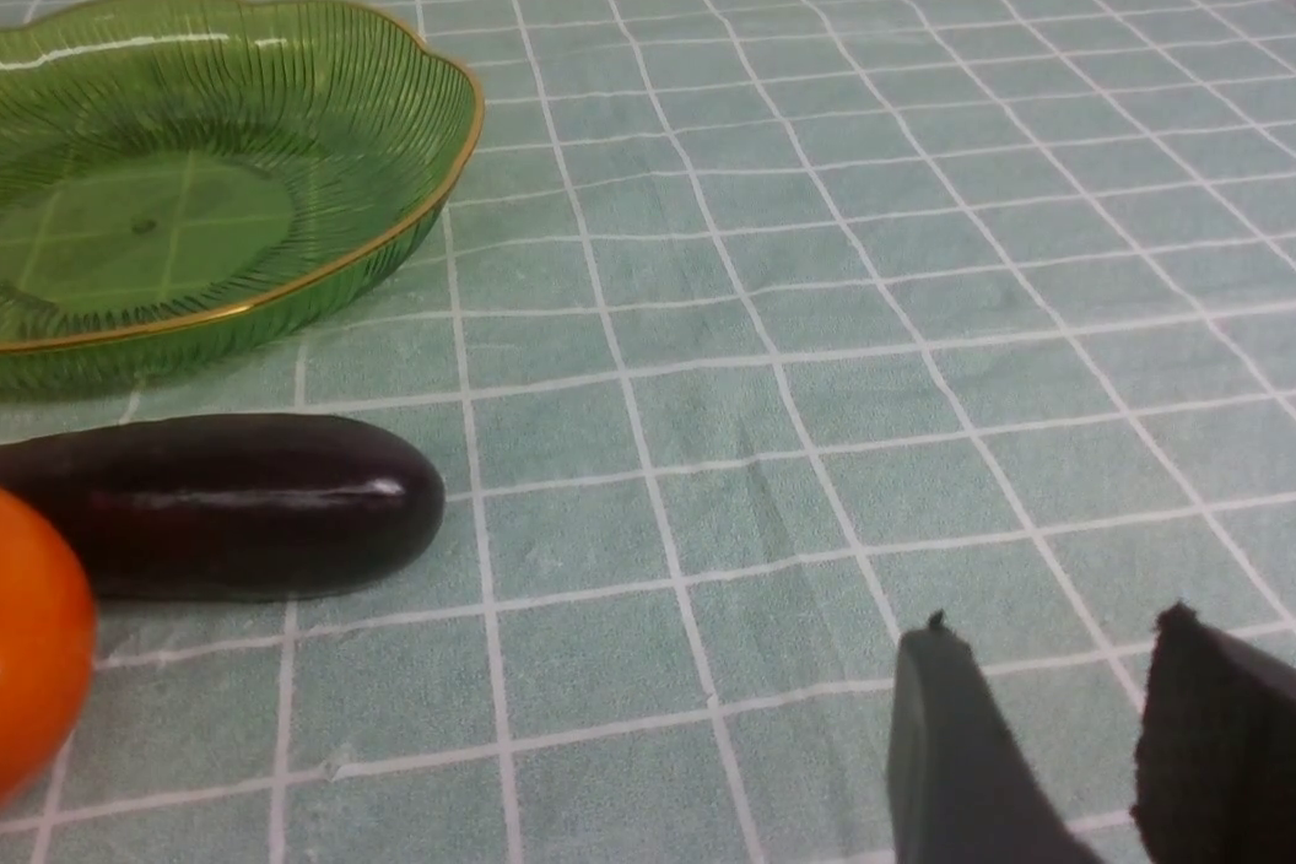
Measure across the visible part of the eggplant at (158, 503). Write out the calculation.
Actual span ≈ 4.3 cm
Opposite edges: (158, 421), (158, 600)
Span in pixels = 600 - 421 = 179 px
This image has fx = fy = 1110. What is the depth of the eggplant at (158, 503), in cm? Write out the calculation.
Depth = focal length * actual span / span in pixels = 1110 * 4.3 / 179 = 26.7 cm
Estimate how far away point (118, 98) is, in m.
0.459
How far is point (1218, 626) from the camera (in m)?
0.275
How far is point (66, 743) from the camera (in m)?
0.251
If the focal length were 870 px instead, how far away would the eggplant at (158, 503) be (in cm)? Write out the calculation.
Depth = focal length * actual span / span in pixels = 870 * 4.3 / 179 = 20.9 cm
